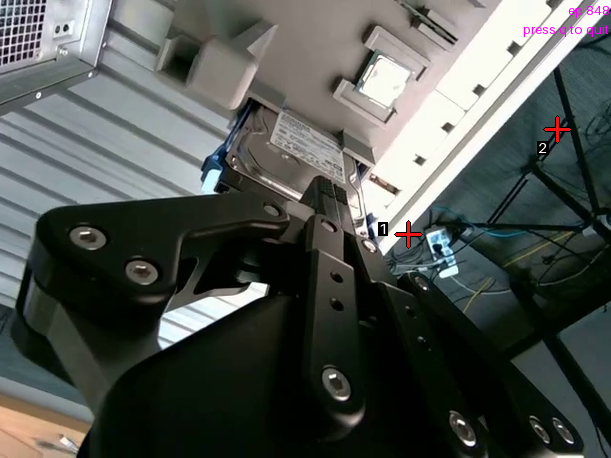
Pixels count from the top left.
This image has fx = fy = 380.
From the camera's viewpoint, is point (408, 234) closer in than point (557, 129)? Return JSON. {"value": false}
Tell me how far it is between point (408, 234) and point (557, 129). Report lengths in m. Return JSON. {"value_m": 0.57}
